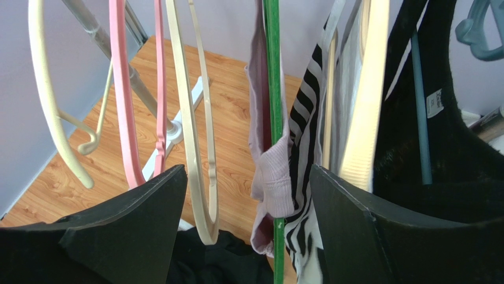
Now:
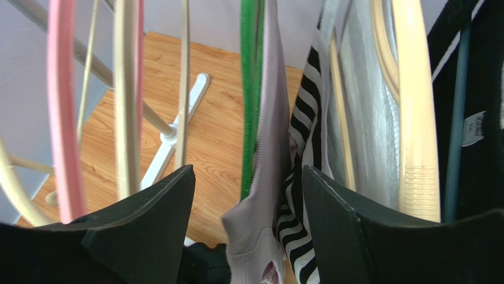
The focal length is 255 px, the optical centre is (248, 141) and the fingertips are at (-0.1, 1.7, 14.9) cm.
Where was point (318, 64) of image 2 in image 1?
[321, 60]
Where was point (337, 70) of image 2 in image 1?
[334, 66]
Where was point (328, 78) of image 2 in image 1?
[327, 71]
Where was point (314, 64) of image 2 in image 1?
[317, 60]
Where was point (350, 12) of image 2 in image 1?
[355, 18]
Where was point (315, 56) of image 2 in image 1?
[319, 53]
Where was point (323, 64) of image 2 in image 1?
[324, 59]
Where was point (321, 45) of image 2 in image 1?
[324, 43]
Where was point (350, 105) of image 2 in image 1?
[341, 92]
